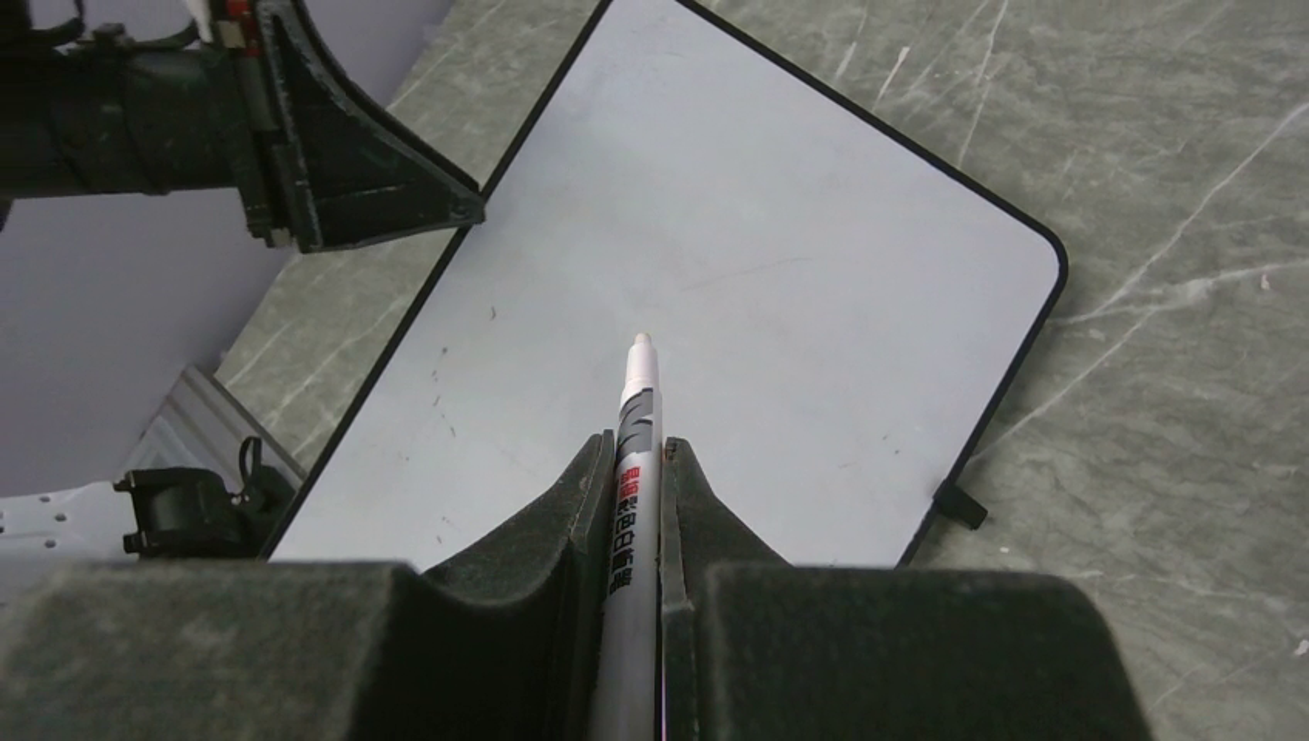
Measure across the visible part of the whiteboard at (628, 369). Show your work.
Real span ≈ 29.1 cm
Edges: (449, 258), (910, 544)
Apparent span = √((910 − 449)² + (544 − 258)²) = 543 px
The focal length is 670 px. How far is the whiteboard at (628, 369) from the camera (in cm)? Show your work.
Distance from the camera = focal length × real span / apparent span = 670 × 29.1 / 543 = 35.9 cm
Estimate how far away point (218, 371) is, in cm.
70.8
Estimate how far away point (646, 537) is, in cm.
10.8
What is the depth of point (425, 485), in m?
0.346
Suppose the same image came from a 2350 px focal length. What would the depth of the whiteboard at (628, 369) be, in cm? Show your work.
Distance from the camera = focal length × real span / apparent span = 2350 × 29.1 / 543 = 125.9 cm
